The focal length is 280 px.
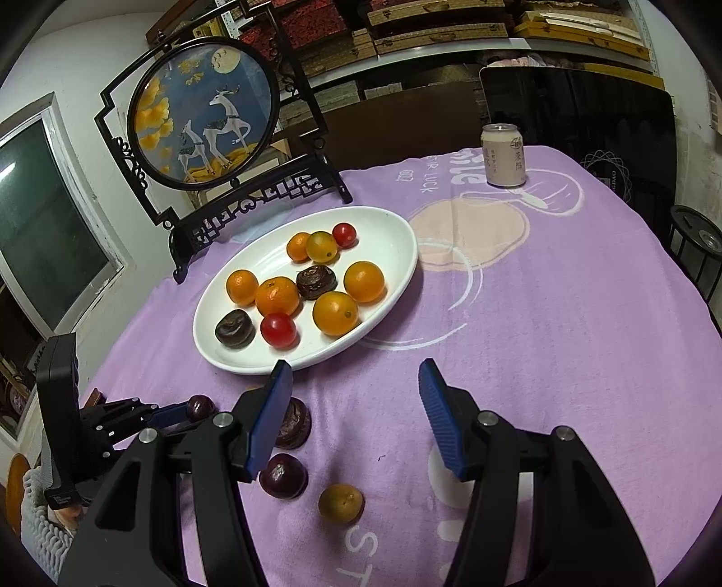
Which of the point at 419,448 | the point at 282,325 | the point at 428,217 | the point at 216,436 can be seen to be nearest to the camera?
the point at 216,436

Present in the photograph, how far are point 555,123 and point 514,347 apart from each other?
275.1 centimetres

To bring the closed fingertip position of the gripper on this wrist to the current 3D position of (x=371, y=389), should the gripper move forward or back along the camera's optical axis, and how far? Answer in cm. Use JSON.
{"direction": "forward", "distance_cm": 6.3}

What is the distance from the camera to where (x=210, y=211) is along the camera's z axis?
1.600 ft

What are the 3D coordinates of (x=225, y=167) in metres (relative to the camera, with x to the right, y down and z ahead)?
(-0.248, -0.240, 0.443)

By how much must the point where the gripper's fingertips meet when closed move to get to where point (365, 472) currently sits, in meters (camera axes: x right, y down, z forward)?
(0.004, 0.073, 0.017)

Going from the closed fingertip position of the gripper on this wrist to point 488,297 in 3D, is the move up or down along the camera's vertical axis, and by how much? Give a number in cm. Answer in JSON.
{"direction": "up", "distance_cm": 3.4}

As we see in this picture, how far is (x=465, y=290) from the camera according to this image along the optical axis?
230mm

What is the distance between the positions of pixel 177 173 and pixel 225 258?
20.3 cm

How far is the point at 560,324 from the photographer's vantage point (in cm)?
16.6

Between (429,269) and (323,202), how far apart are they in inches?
12.28

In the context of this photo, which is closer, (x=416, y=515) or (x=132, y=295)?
(x=416, y=515)

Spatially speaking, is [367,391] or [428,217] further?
[428,217]

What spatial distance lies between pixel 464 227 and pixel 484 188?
0.410 feet

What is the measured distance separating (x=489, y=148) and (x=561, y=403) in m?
0.34

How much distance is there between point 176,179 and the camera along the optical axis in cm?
42.0

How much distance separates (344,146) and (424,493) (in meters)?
1.20

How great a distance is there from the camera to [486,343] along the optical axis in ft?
0.60

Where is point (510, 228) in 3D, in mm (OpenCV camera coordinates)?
(168, -73, 266)

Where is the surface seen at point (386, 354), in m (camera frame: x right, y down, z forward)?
(0.022, 0.046, 0.211)

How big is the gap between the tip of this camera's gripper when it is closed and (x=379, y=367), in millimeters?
79

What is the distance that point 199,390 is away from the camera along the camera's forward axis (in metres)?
0.24

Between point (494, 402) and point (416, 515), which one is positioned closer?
point (416, 515)

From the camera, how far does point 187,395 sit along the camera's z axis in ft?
0.78

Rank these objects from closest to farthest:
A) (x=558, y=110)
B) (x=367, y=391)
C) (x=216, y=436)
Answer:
1. (x=216, y=436)
2. (x=367, y=391)
3. (x=558, y=110)

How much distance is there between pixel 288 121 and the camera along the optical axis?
41.86 inches

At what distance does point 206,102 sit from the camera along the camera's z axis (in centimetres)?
35.1
